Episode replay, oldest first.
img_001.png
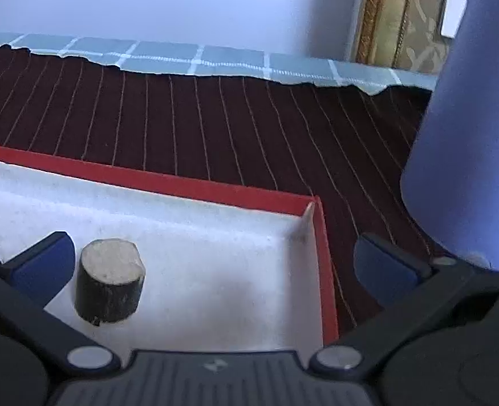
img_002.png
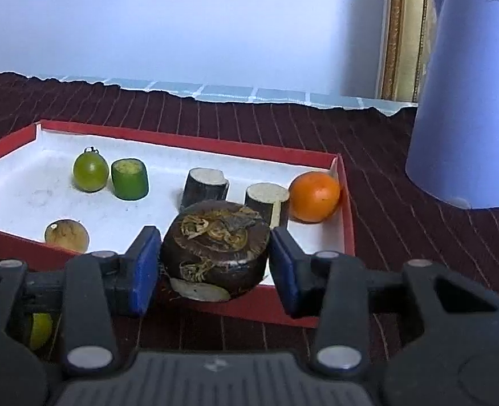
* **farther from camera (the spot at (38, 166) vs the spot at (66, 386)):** the spot at (38, 166)
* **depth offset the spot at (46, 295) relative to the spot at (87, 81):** -60 cm
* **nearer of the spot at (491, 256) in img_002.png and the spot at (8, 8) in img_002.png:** the spot at (491, 256) in img_002.png
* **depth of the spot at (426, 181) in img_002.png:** 40 cm
